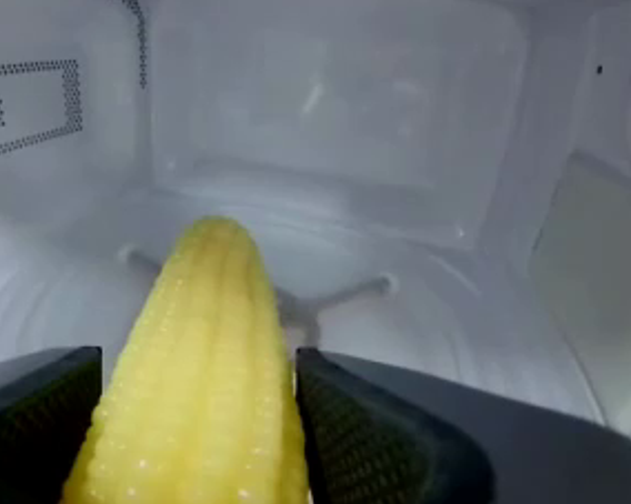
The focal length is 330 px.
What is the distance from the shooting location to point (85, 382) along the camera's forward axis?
74mm

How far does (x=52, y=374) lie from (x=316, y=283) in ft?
0.506

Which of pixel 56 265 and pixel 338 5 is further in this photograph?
pixel 338 5

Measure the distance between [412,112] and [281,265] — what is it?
0.139 metres

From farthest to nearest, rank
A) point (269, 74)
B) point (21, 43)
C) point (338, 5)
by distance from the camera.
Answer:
point (269, 74)
point (338, 5)
point (21, 43)

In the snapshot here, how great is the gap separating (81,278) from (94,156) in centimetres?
11.2

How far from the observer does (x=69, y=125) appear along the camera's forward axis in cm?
17.7

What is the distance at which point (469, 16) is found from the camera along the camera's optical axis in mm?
192

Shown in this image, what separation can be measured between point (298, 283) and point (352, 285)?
3.3 cm

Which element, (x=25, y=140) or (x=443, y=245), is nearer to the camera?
(x=25, y=140)

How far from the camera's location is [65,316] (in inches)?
5.11

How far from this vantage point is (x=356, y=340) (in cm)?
17.3

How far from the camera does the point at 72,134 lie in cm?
18.1

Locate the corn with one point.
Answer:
[189,374]

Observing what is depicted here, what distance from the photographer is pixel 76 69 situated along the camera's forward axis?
16.2 centimetres

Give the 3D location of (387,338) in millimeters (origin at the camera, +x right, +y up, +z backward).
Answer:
(37, -43, -178)

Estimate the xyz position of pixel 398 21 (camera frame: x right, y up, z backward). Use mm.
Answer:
(64, 146, -197)

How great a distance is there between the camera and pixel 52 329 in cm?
12.1
